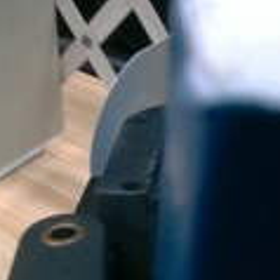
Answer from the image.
### Let me know the depth of pixel (50, 182). Roughly is fine.
Roughly 0.38 metres from the viewpoint.

### Let me know the depth of pixel (31, 5). Roughly is fine.
Roughly 0.33 metres from the viewpoint.

### Let me know the depth of pixel (71, 97). Roughly is fine.
Roughly 0.47 metres from the viewpoint.

### Let me know the depth of pixel (24, 165). Roughly is fine.
Roughly 0.40 metres from the viewpoint.

### Let me know the depth of pixel (48, 100). Roughly is fine.
Roughly 0.38 metres from the viewpoint.

### Let me know the depth of pixel (8, 217). Roughly is fine.
Roughly 0.35 metres from the viewpoint.

